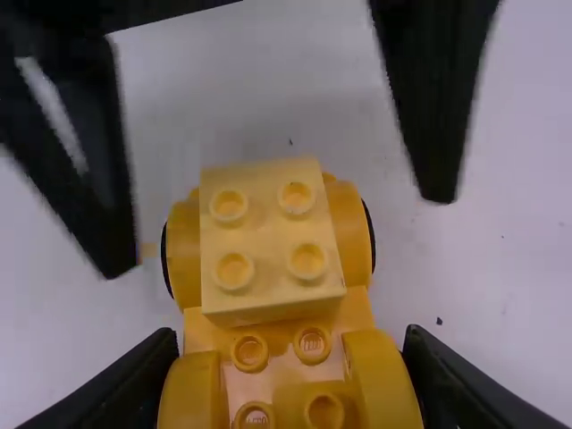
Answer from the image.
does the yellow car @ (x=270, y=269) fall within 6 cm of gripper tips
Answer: Yep
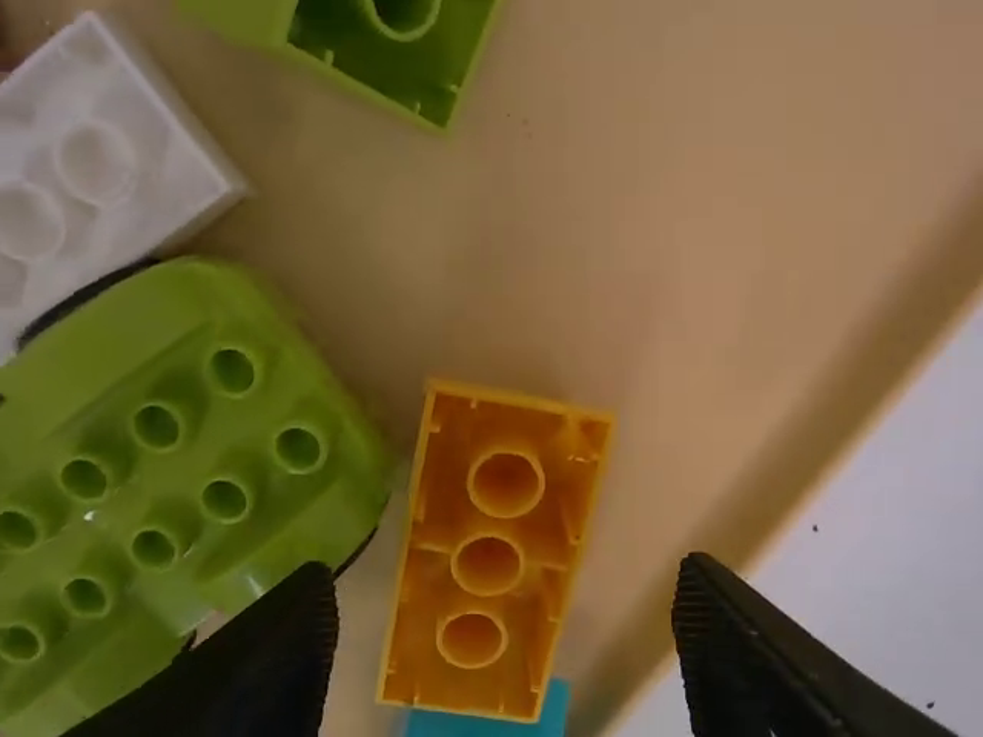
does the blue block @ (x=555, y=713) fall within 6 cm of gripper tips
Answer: Yep
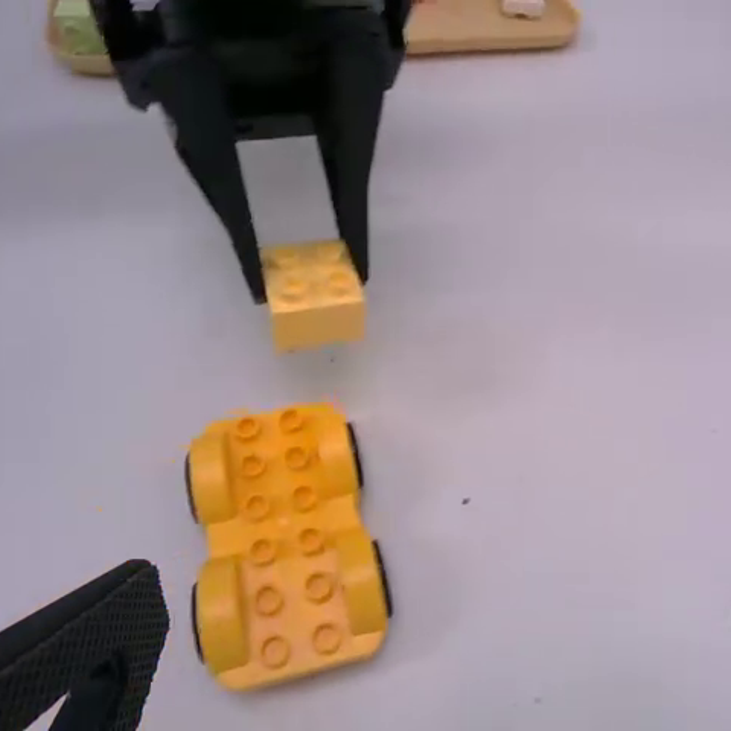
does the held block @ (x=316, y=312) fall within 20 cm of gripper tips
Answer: Yep
